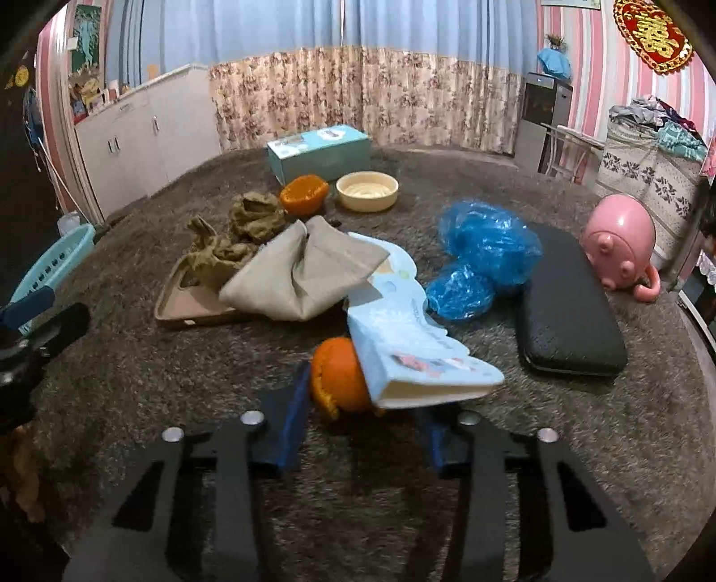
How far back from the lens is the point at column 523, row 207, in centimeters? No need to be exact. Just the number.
26
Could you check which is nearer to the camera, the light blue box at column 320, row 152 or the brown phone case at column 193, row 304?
brown phone case
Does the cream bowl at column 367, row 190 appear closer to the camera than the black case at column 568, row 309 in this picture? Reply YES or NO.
NO
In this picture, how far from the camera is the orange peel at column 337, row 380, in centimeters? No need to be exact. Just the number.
10
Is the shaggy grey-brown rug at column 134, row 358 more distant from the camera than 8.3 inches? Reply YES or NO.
NO
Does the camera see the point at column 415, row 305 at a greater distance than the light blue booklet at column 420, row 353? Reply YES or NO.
YES
